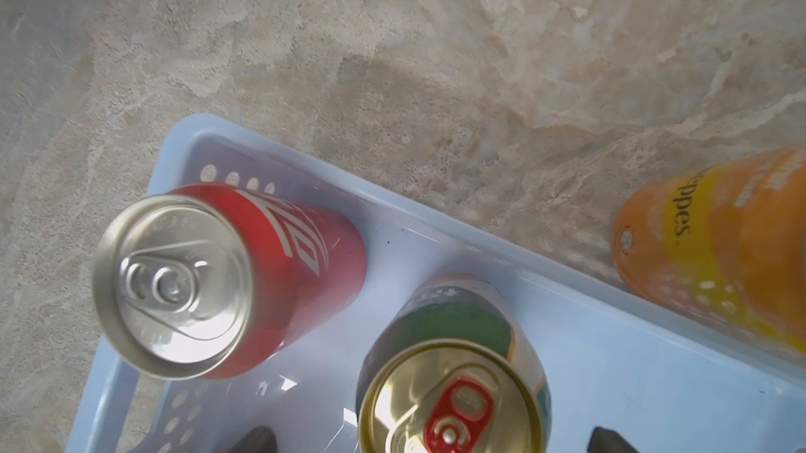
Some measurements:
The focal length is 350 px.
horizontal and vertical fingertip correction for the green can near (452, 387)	0.5 cm right; 0.7 cm up
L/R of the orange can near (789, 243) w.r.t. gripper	Right
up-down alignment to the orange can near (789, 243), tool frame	4.5 cm up
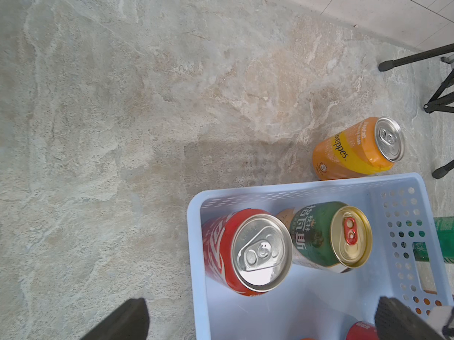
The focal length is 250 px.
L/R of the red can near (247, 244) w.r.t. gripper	Left
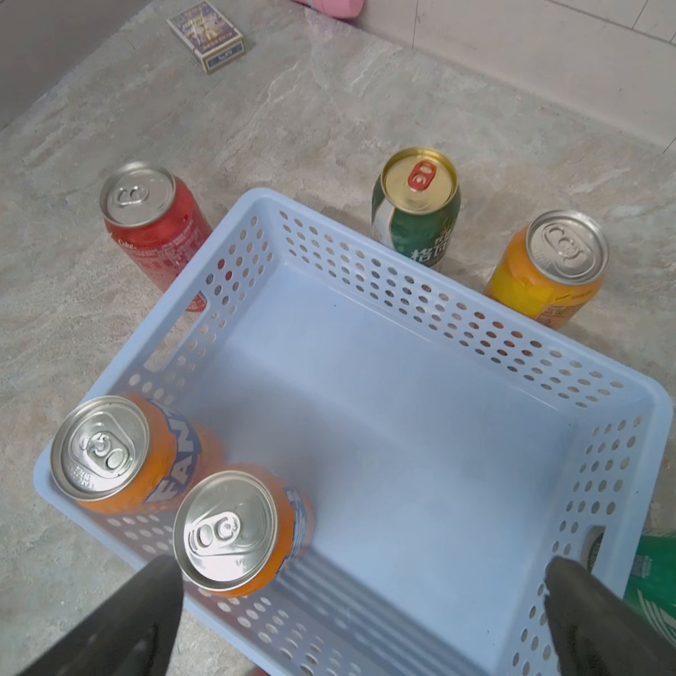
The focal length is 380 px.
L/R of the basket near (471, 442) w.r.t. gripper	Right
